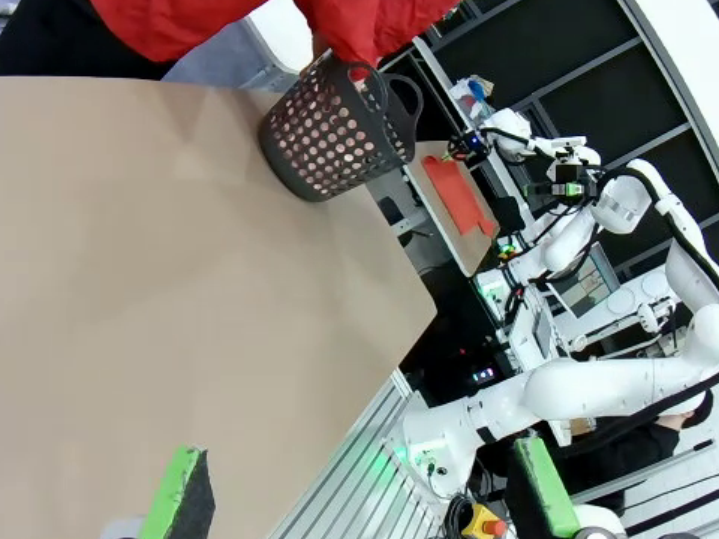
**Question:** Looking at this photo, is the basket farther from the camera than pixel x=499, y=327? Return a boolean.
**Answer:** false

